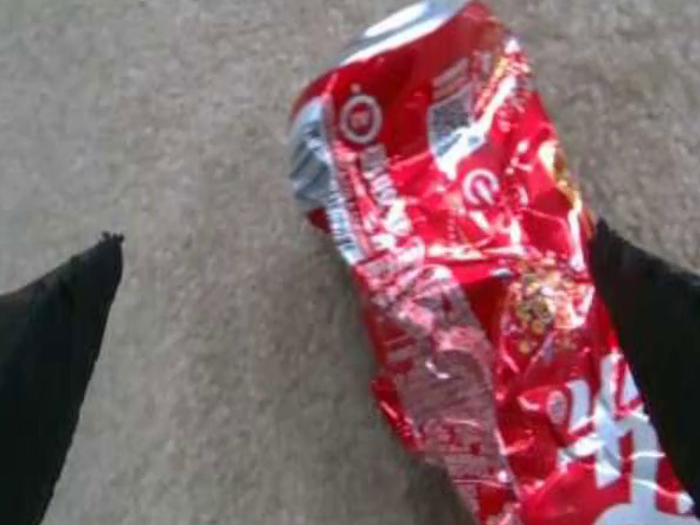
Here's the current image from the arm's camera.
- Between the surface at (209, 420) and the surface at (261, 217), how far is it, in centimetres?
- about 5.4 cm
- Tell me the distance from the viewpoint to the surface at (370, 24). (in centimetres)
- about 19.2 cm
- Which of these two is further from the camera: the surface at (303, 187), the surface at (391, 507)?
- the surface at (391, 507)
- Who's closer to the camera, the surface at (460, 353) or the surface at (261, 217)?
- the surface at (460, 353)
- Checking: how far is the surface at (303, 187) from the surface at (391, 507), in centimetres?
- about 8.2 cm
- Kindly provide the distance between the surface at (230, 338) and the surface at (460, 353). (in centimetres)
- about 8.5 cm
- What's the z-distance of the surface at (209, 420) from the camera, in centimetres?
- about 19.0 cm
